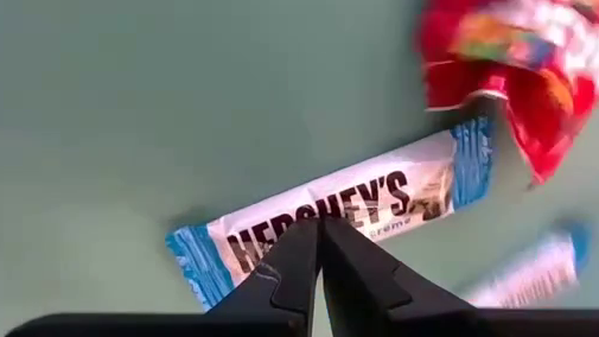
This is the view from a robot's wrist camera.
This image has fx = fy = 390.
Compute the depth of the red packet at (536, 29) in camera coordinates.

Around 9 centimeters

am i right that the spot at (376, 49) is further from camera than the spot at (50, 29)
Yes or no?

Yes

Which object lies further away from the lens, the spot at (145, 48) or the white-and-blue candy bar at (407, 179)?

The white-and-blue candy bar at (407, 179)

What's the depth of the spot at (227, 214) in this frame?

Around 10 centimeters

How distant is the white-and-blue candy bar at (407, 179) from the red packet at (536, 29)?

Around 5 centimeters

